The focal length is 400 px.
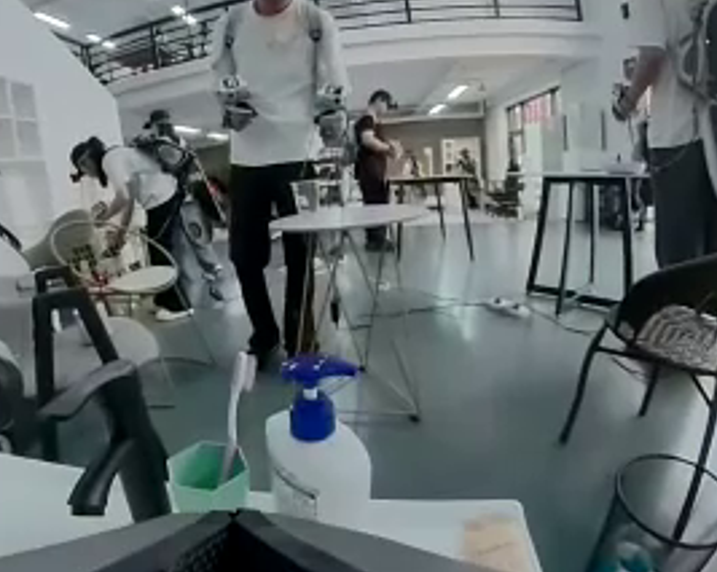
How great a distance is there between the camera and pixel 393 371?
5.459 ft

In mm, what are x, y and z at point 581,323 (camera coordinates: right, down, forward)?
(1161, 178, 2097)

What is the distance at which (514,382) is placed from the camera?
61.68 inches

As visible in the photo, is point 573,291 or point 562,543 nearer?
point 562,543

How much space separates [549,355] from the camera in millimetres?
1773

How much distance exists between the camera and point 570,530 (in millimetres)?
887

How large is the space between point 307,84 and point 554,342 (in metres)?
1.541

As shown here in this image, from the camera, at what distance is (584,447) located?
117.9cm

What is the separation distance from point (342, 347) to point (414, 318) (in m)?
0.517

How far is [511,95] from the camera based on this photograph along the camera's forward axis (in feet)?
21.343

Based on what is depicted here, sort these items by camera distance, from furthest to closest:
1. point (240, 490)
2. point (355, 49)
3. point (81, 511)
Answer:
point (355, 49), point (240, 490), point (81, 511)

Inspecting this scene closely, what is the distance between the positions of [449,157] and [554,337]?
5131 mm

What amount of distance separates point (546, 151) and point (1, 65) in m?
6.639

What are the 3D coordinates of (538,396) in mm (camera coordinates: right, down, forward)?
(665, 384, 1464)

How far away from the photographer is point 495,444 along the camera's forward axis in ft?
3.974

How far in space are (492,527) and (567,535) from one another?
2.460 ft

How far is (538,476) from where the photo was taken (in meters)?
1.071

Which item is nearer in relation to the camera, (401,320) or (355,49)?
(401,320)

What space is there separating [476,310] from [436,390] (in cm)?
90.6

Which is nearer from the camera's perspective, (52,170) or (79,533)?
(79,533)

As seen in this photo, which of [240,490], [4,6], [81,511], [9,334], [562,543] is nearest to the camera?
[81,511]

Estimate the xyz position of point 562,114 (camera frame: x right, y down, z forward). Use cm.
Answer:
(298.3, -240.9, 565.1)

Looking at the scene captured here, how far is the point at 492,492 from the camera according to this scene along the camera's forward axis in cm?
102.4
